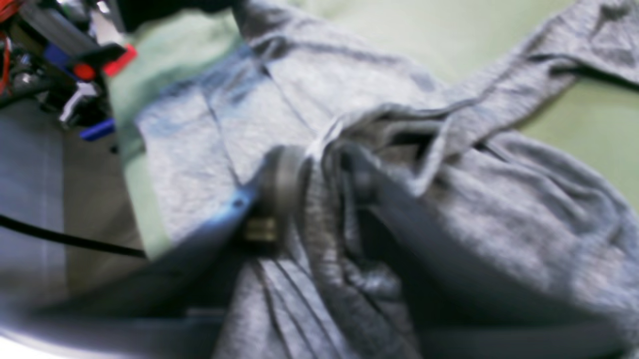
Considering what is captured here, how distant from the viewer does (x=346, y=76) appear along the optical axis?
216 millimetres

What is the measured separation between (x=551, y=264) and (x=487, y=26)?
7.29 inches

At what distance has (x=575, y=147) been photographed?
0.16 m

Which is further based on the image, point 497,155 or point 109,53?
point 109,53

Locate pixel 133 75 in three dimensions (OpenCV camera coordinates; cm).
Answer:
(-25.1, -14.1, 36.4)

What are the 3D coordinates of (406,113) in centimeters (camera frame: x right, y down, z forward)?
(5.1, -3.9, 16.2)

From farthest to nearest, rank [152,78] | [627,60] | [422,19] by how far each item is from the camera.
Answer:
[152,78], [422,19], [627,60]

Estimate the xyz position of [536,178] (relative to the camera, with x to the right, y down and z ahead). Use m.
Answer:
(0.109, -0.001, 0.137)

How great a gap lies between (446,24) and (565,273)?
0.669ft

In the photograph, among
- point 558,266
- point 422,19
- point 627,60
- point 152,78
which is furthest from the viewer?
point 152,78

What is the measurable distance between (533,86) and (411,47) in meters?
0.10

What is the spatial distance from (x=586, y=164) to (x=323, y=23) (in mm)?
239

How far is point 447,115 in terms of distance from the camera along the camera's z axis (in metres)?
0.17

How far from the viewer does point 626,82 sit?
16.2 centimetres

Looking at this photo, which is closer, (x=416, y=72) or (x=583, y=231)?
(x=583, y=231)

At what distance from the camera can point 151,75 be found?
1.144ft

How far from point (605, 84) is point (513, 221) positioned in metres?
0.12

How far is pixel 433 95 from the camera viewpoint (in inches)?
7.71

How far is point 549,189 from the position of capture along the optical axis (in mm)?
132

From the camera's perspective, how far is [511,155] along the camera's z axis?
0.15 meters

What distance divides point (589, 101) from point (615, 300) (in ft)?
0.39

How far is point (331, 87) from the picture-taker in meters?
0.21

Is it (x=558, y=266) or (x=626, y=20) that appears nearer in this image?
(x=558, y=266)
